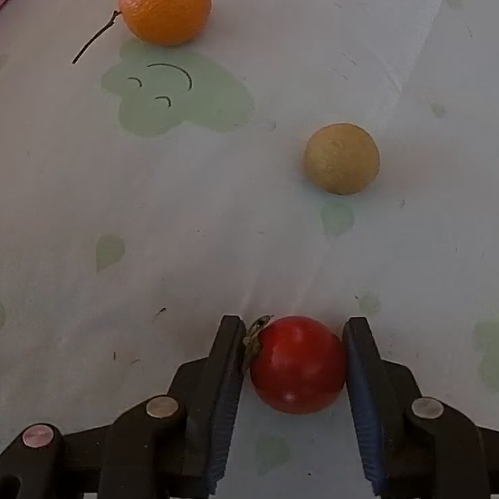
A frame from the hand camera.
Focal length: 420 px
Question: To keep the small tan round fruit @ (341, 158) in view, which half of the photo should you cover, the left or right?
Answer: Left

Question: If your eyes travel down the frame, which of the small red fruit @ (297, 373) or the small tan round fruit @ (341, 158) is the final one they meet?
Answer: The small red fruit

